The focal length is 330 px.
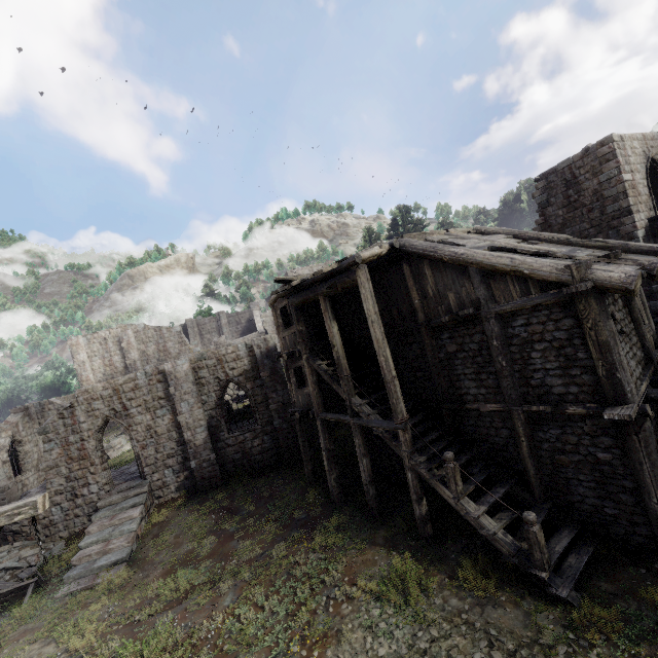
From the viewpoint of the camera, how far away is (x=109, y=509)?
16750 millimetres

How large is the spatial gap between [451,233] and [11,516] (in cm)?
1370

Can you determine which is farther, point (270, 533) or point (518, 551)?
point (270, 533)

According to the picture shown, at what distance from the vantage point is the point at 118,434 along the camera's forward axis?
32719 millimetres

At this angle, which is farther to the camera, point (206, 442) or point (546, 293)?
point (206, 442)

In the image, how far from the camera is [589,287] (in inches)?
285

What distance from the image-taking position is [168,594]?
11906 mm

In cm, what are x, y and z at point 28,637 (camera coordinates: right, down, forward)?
(-1009, 1037, 1104)

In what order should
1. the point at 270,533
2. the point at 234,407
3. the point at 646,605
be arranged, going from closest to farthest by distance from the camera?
the point at 646,605, the point at 270,533, the point at 234,407

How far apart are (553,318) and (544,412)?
8.45 ft

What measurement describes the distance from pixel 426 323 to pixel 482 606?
7.52 metres

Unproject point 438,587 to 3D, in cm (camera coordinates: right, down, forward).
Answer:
(287, 678, 862)

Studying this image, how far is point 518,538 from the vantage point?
8531 millimetres

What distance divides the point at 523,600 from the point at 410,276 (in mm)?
9217

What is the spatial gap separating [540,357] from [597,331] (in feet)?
4.92

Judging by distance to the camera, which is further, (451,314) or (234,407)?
(234,407)

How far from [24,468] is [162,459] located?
1476cm

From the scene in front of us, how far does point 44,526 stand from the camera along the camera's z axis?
17.3 m

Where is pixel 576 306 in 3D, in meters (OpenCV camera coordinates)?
(5.94, -0.53, 7.91)

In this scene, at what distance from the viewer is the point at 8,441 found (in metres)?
23.2

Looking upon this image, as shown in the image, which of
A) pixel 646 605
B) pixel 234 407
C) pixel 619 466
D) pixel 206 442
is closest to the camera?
pixel 646 605

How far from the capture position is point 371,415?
37.8 feet

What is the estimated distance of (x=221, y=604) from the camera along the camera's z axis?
10.2 metres
